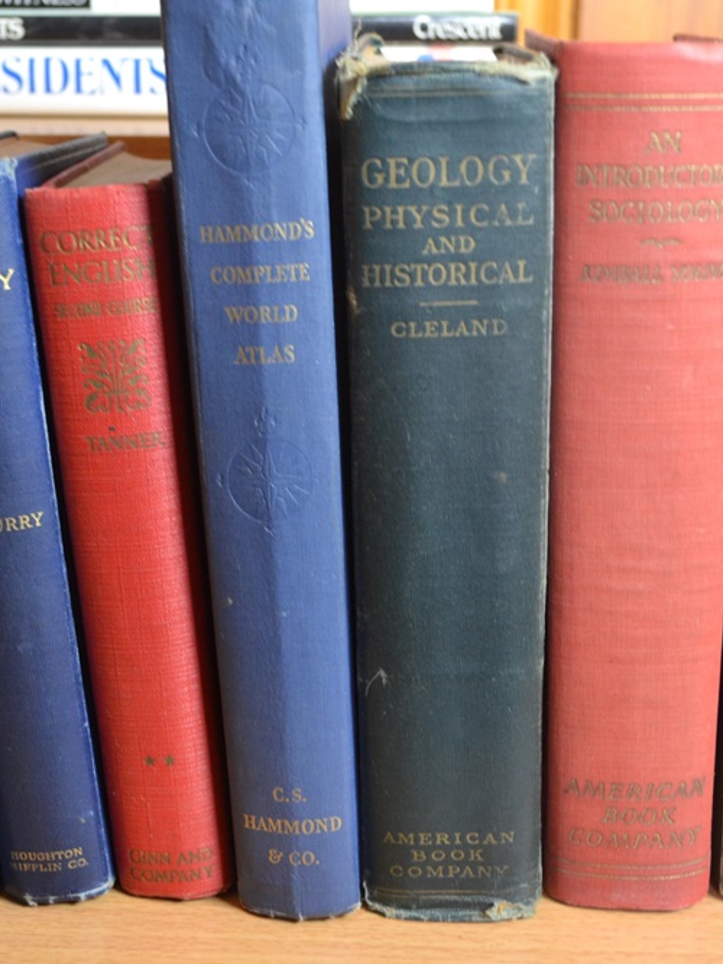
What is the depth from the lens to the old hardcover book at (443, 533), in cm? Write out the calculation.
Opposite edges: (449, 55), (443, 923)
Real span across the view ≈ 25.4 cm
Apparent span = √((449 − 443)² + (923 − 55)²) = 868 px
Focal length ≈ 1570 px
Depth = focal length × real span ÷ apparent span = 1570 × 25.4 ÷ 868 = 45.9 cm
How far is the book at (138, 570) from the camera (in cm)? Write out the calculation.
Opposite edges: (90, 156), (185, 899)
Real span across the view ≈ 22.4 cm
Apparent span = √((185 − 90)² + (899 − 156)²) = 749 px
Depth = focal length × real span ÷ apparent span = 1570 × 22.4 ÷ 749 = 47.0 cm
